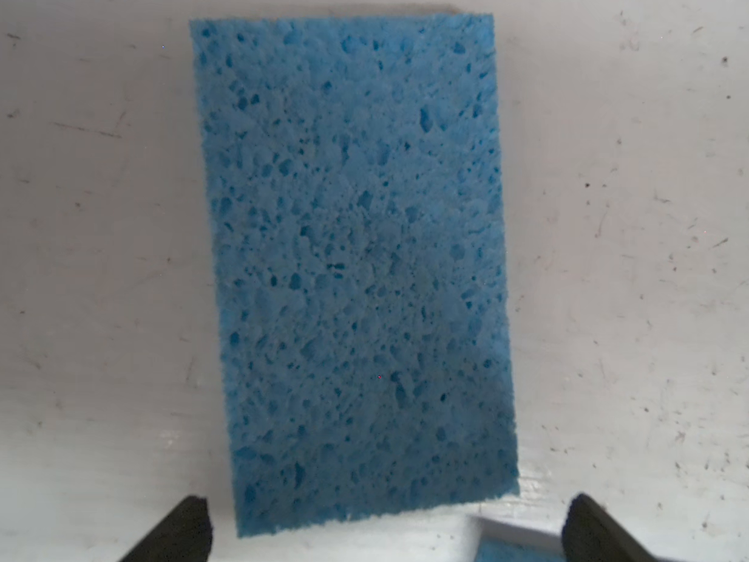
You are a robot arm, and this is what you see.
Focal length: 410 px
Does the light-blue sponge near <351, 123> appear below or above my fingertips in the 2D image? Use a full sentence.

The light-blue sponge near <351, 123> appears above the fingertips in the 2D image.

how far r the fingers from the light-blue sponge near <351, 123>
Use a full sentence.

The distance from the fingertips to the light-blue sponge near <351, 123> is 3.5 inches.

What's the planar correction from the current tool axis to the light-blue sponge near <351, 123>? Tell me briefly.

It's 0.3 inches left and 2.9 inches up.

